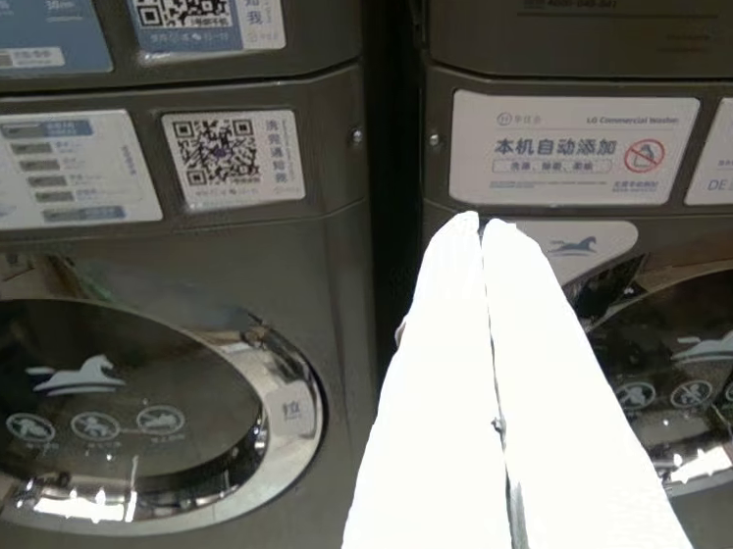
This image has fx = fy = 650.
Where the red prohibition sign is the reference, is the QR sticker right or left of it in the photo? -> Left
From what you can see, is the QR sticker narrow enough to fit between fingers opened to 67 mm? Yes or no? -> No
